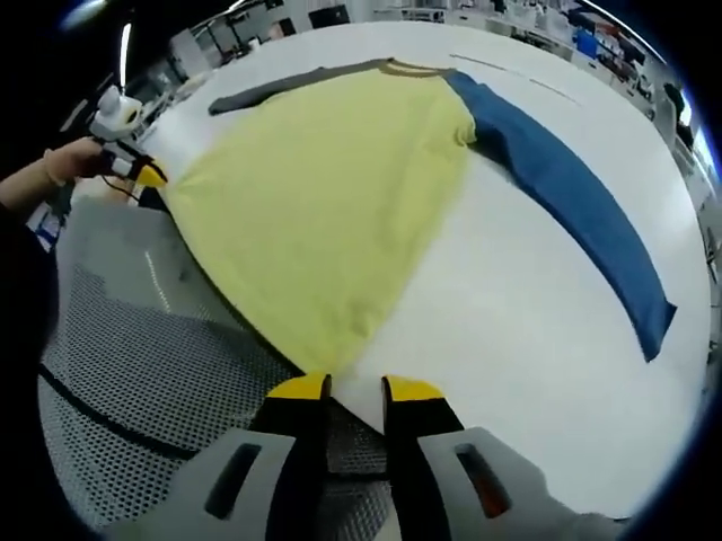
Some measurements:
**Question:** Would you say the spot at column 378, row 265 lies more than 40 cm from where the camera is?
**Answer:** No

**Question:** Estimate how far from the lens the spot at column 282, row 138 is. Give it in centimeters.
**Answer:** 25.3 cm

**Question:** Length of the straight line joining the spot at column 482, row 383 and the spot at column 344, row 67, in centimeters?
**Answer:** 51.8 cm

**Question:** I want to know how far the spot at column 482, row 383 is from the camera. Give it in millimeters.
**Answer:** 114 mm

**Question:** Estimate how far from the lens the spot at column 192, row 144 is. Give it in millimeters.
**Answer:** 352 mm

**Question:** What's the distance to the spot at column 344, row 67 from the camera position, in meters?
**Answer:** 0.333 m

